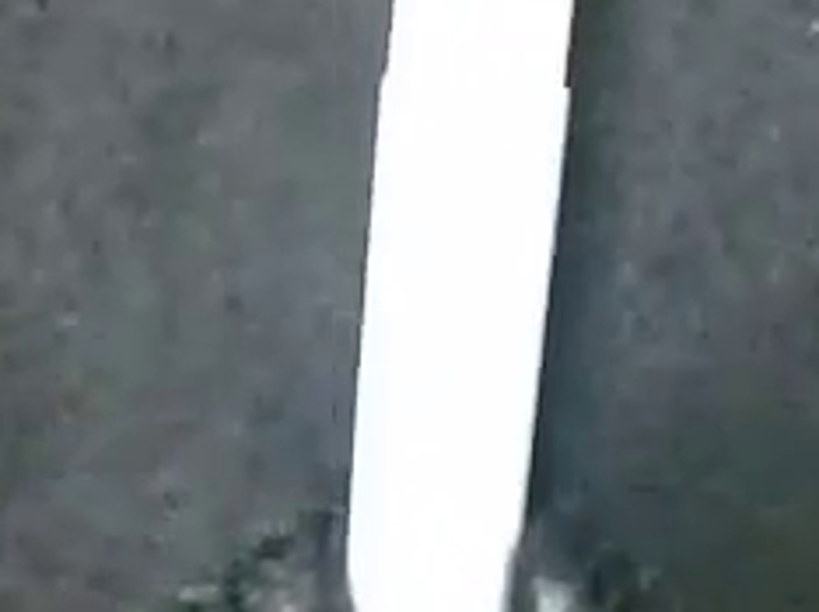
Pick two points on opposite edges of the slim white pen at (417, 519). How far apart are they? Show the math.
True size ~ 1.4 cm
Edges: (347, 515), (521, 527)
Size in pixels = sqrt((521 - 347)**2 + (527 - 515)**2) = 174 px
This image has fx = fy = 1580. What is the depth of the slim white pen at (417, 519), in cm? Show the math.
Distance from the camera = focal length * true size / size in pixels = 1580 * 1.4 / 174 = 12.7 cm
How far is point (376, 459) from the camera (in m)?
0.12
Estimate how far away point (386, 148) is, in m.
0.12
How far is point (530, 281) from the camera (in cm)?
12.0
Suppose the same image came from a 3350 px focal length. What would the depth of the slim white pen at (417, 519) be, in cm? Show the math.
Distance from the camera = focal length * true size / size in pixels = 3350 * 1.4 / 174 = 27.0 cm
